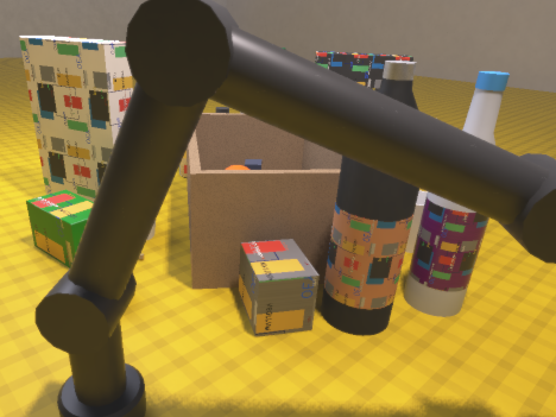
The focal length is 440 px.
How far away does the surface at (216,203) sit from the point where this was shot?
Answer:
Depth: 21.9 in.
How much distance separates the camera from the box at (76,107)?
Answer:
About 27.7 in from the camera.
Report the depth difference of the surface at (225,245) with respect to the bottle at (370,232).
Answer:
by 3.9 in
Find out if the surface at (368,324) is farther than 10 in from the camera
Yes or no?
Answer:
yes
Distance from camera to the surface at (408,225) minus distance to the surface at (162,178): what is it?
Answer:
8.3 in, approximately.
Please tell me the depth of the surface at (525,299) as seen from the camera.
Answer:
It's roughly 25.4 in from the lens.
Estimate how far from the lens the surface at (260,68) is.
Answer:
The camera is 10.1 in from the surface at (260,68).
